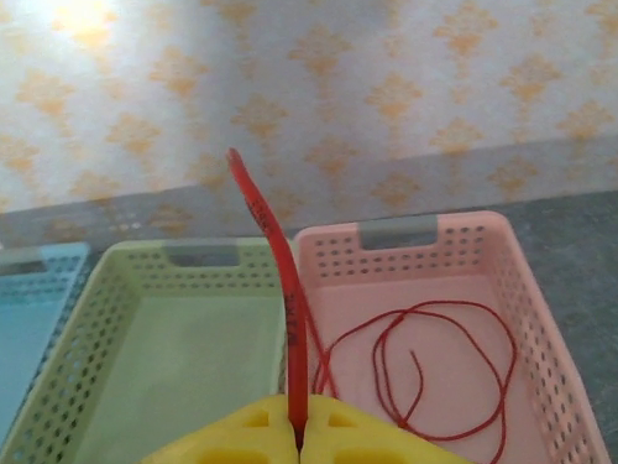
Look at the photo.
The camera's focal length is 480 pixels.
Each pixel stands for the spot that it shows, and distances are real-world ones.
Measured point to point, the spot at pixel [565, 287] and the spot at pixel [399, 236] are 18 cm apart.
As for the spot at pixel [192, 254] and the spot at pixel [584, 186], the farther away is the spot at pixel [584, 186].
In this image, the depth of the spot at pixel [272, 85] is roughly 50 cm.
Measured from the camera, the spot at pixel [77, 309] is 46 cm away.
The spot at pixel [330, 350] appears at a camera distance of 48 cm.
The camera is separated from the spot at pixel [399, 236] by 49 cm.
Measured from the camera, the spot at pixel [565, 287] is 50 cm away.
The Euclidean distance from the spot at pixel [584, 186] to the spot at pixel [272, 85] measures 40 cm.
